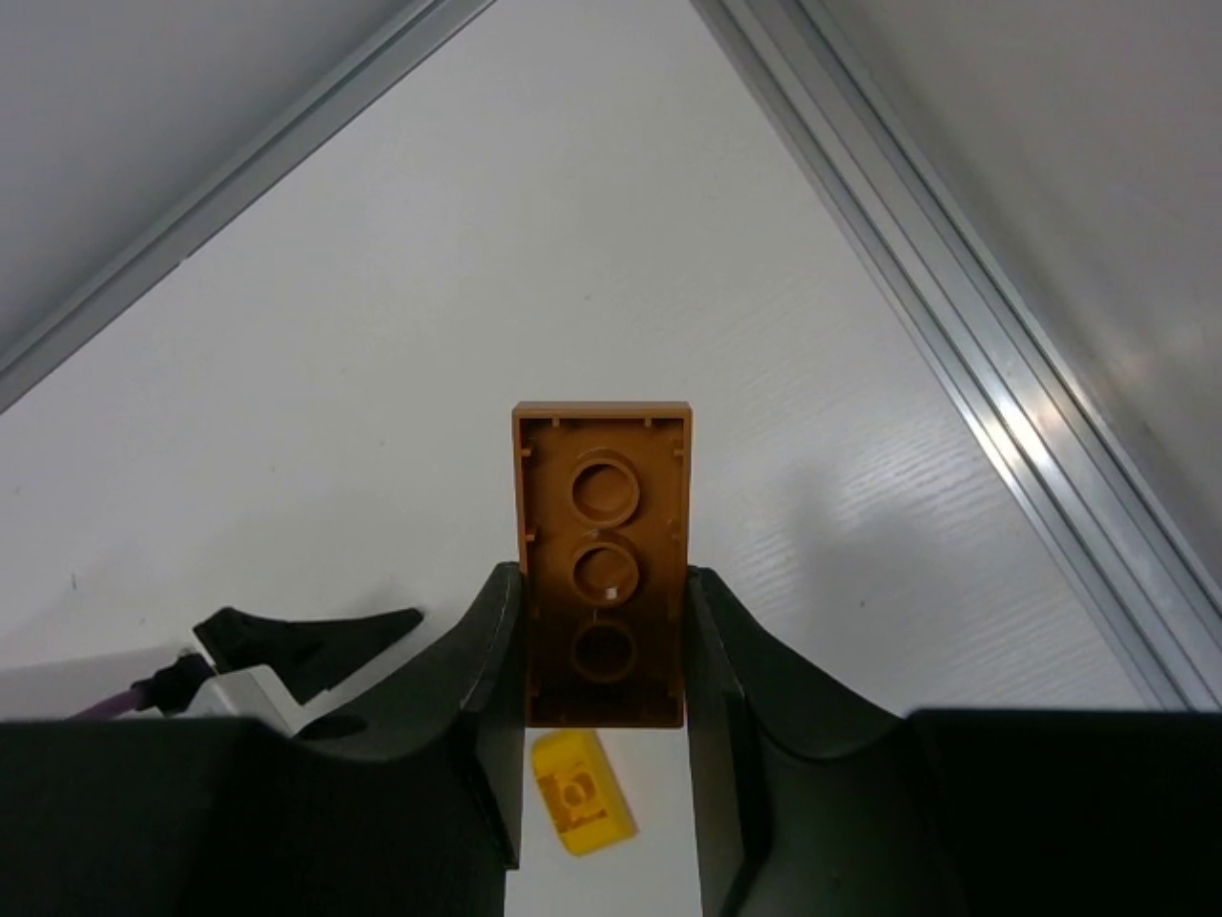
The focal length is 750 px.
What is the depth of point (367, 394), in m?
0.454
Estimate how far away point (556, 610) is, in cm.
13.7
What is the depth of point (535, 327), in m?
0.419
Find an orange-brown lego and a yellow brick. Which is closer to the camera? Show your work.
Orange-brown lego: pixel (604, 469), depth ≈ 13.2 cm
Yellow brick: pixel (575, 774), depth ≈ 37.3 cm
Comparison: 13.2 < 37.3
Answer: orange-brown lego
